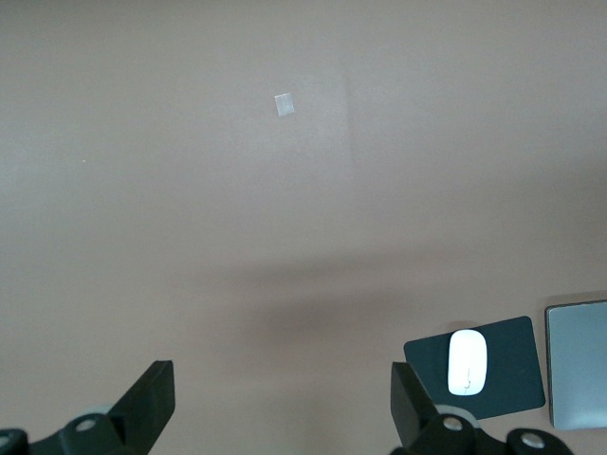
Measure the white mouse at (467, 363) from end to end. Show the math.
Physical size ≈ 10.8 cm
Opposite edges: (466, 395), (469, 330)
Size in the image = √((469 - 466)² + (395 - 330)²) = 65 px
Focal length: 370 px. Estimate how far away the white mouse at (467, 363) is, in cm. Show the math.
Distance = focal length × physical size / size in the image = 370 × 10.8 / 65 = 61.5 cm
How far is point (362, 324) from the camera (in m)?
0.594
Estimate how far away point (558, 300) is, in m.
0.573
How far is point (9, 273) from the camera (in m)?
0.609
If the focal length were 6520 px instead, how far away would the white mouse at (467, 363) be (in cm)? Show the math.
Distance = focal length × physical size / size in the image = 6520 × 10.8 / 65 = 1083.3 cm
